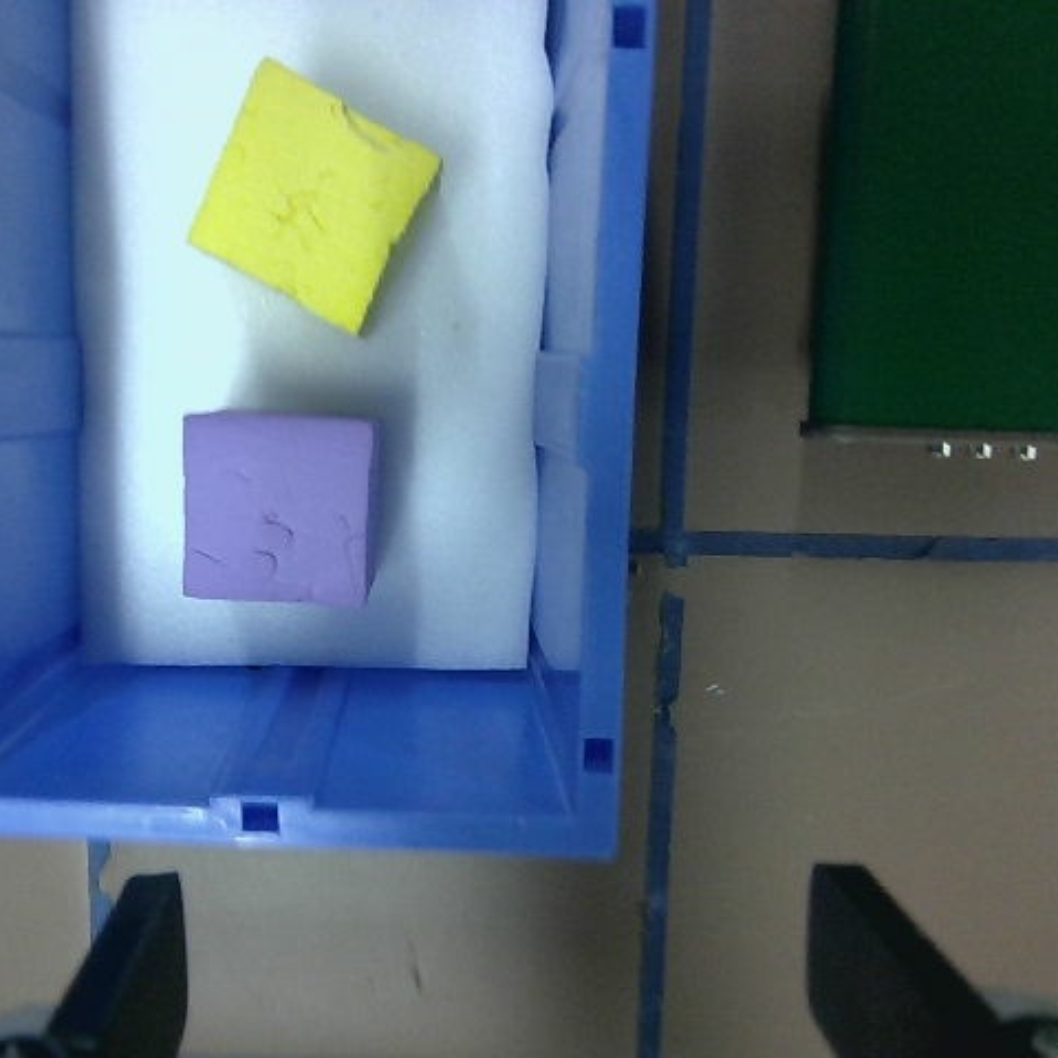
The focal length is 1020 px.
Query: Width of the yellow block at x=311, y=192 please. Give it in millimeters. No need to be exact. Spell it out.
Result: fifty-nine millimetres
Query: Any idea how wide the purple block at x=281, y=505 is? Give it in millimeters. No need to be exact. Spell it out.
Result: sixty millimetres
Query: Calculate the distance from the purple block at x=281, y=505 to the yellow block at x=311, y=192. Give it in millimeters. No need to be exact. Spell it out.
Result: ninety-seven millimetres
